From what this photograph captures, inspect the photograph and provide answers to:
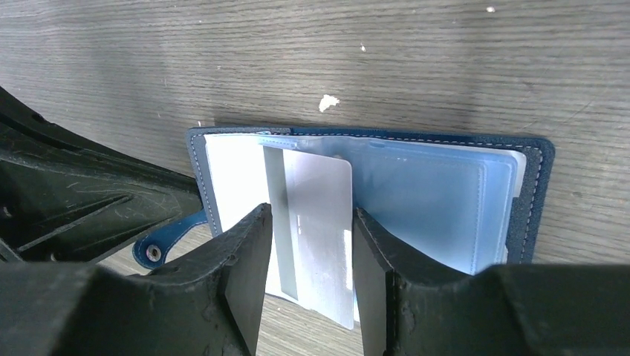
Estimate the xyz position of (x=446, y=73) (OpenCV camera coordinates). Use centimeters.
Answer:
(4.7, -3.9, 11.6)

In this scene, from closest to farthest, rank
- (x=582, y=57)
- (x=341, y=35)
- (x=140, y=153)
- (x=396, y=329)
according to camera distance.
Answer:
1. (x=396, y=329)
2. (x=582, y=57)
3. (x=341, y=35)
4. (x=140, y=153)

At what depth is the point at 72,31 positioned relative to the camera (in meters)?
0.211

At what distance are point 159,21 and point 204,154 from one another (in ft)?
0.258

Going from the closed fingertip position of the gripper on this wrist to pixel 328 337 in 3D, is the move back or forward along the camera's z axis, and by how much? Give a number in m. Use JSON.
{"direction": "forward", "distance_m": 0.044}

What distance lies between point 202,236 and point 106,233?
6.6 centimetres

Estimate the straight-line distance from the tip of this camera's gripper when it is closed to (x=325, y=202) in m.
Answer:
0.009

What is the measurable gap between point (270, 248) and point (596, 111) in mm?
127

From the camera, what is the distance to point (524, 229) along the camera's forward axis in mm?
118

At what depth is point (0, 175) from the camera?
132 millimetres

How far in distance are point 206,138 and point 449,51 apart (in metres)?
0.115

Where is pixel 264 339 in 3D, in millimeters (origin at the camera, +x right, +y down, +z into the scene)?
(-37, 113, 225)

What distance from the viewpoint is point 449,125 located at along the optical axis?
0.122 meters

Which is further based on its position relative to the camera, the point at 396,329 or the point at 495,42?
the point at 495,42

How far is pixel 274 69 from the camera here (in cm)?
14.9

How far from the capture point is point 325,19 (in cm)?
13.0

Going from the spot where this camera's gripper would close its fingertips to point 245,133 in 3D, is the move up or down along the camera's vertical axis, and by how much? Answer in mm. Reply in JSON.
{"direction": "up", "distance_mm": 39}

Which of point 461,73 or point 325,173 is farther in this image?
point 325,173

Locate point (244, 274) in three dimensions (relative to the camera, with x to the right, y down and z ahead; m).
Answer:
(-0.020, 0.027, 0.090)

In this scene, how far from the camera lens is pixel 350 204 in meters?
0.143

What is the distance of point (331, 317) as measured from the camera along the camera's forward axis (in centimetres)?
17.1

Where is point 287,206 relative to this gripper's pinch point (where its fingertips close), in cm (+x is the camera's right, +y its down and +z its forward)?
(-1.1, -0.3, 1.1)

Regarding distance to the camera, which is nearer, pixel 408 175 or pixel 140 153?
pixel 408 175

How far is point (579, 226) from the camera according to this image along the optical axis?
0.113m

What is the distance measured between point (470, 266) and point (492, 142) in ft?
0.168

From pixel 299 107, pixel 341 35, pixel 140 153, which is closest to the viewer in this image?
pixel 341 35

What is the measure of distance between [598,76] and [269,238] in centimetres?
12.8
